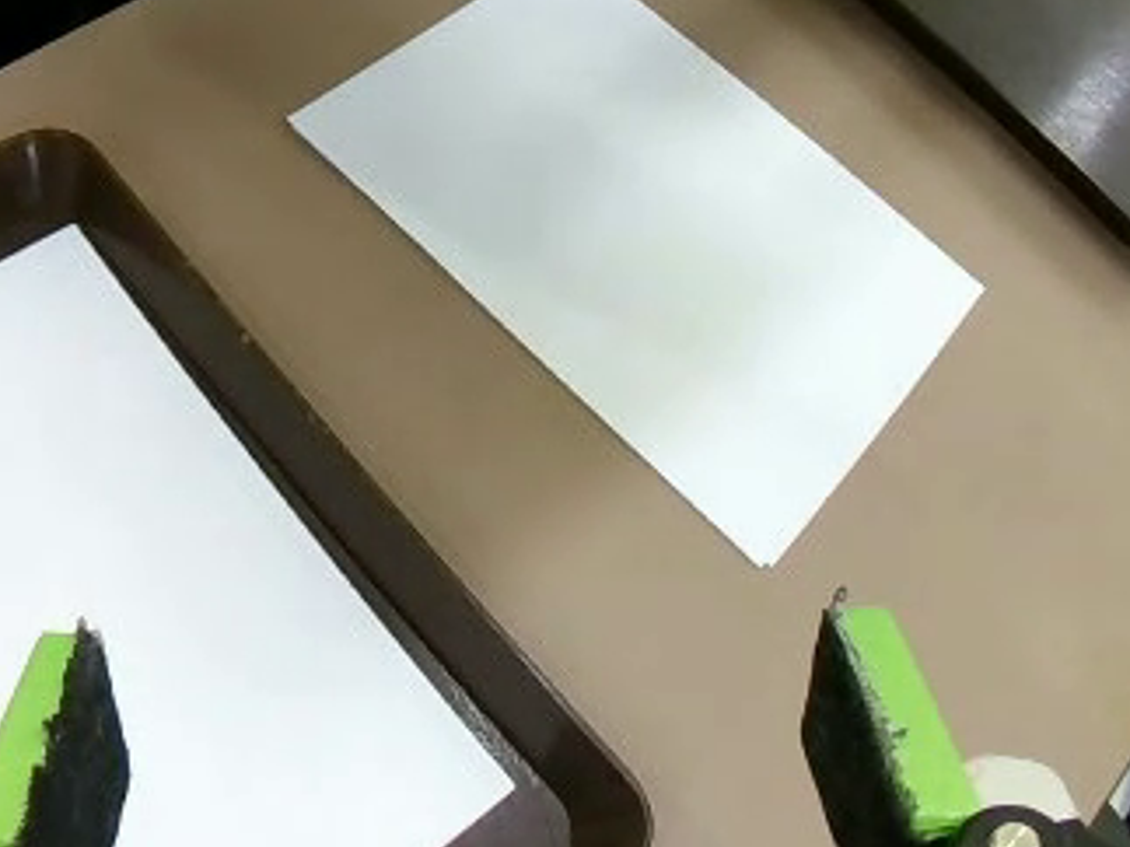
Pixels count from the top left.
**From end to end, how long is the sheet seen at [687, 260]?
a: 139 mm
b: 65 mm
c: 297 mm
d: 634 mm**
c: 297 mm

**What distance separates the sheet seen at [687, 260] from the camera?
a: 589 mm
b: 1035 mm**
a: 589 mm

